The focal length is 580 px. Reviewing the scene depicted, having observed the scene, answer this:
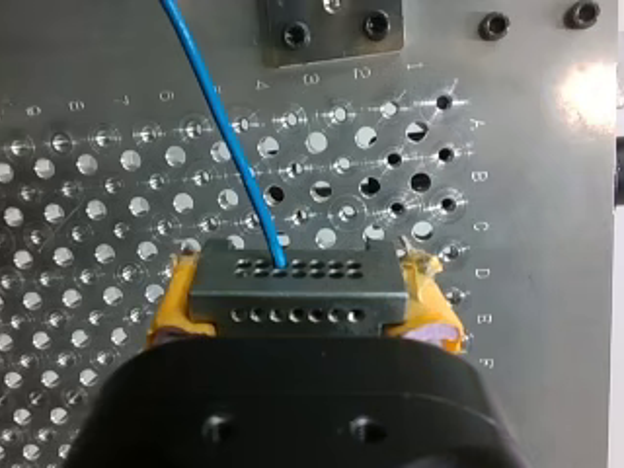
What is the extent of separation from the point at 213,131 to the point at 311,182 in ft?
0.150

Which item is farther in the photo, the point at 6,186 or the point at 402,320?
the point at 6,186

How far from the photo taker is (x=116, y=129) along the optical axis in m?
0.248

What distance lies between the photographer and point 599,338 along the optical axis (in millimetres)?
244

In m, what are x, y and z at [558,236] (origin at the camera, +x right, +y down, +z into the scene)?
(0.098, 0.001, 0.237)

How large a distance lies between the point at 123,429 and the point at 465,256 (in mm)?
192

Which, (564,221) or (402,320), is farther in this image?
(564,221)

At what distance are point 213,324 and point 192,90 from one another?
146 millimetres

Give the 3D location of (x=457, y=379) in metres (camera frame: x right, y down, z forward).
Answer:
(0.020, 0.020, 0.083)

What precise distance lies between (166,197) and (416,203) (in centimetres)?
10.6

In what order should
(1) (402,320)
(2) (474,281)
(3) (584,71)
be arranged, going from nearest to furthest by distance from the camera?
(1) (402,320) < (3) (584,71) < (2) (474,281)

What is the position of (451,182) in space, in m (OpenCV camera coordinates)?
(0.056, -0.021, 0.237)

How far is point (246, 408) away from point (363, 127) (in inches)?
6.90

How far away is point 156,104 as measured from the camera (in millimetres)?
243

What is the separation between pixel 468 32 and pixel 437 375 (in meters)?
0.175

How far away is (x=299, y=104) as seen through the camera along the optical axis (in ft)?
0.775

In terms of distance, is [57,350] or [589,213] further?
[57,350]

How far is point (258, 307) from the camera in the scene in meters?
0.117

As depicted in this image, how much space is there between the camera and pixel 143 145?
24.8 cm

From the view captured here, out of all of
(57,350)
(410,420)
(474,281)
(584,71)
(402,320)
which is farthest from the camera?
(57,350)

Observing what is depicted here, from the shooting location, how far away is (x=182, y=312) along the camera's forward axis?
0.120m

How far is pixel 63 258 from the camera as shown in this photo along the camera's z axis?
0.265 m

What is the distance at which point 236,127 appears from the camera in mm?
241
